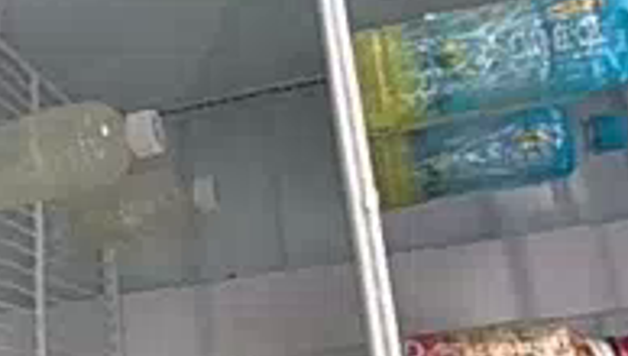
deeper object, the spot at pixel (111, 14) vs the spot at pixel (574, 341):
The spot at pixel (111, 14)
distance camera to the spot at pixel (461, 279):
69.1 centimeters
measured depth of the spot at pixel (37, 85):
63.4 centimeters
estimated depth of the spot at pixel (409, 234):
72.5 centimeters
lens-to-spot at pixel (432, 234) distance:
72.2 centimeters
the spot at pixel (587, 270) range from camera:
67.8 centimeters
